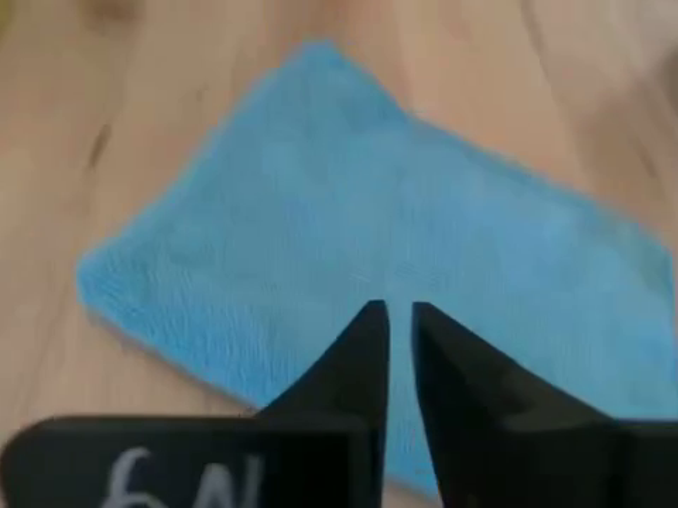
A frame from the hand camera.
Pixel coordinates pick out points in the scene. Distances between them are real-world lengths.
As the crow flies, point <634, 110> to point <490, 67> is 100 mm.
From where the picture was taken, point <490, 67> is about 276 mm away.
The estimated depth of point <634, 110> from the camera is 287 mm.
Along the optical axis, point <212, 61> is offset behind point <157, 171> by 39 mm.
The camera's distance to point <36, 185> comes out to 172 mm.
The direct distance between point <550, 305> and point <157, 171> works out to 174 mm.
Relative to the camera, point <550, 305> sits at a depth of 196 mm.
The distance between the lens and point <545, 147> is 249 mm.
